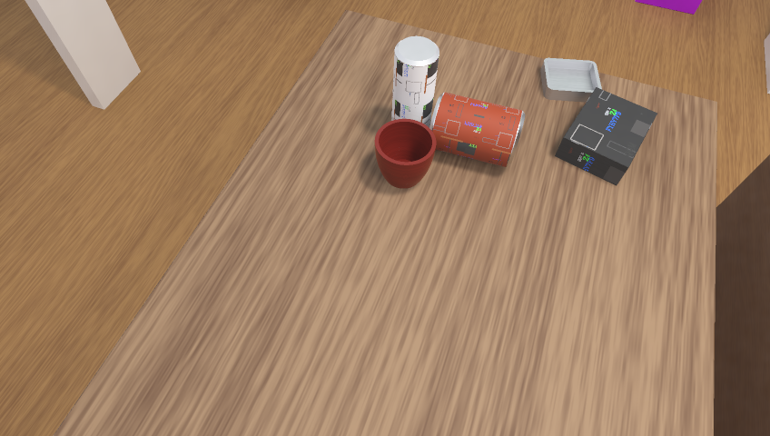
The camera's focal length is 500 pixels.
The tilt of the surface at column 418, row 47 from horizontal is 0 deg.
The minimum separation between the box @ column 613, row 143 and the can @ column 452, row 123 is 2.2 inches.
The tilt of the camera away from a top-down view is 33 deg.
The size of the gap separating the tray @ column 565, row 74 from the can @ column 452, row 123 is 4.0 inches.
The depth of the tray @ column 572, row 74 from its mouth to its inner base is 0.6 inches.
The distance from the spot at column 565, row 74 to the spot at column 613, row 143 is 6.8 inches.
